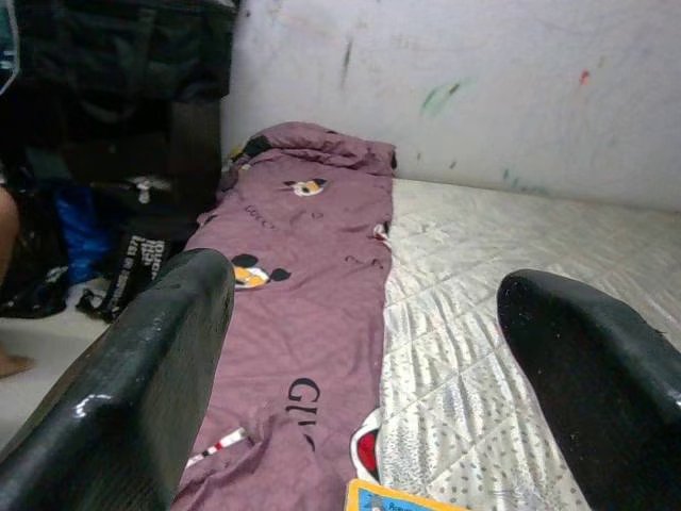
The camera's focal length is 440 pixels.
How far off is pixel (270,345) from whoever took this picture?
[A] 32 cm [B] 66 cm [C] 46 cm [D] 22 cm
[B]
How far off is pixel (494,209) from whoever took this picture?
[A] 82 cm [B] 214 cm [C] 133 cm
[C]
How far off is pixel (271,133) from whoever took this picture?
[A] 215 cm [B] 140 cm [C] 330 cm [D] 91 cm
[B]
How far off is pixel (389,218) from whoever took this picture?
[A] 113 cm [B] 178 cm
[A]
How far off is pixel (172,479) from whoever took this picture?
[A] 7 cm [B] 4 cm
[A]
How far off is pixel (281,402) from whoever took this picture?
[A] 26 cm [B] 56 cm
[B]
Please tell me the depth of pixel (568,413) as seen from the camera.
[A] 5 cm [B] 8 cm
[B]
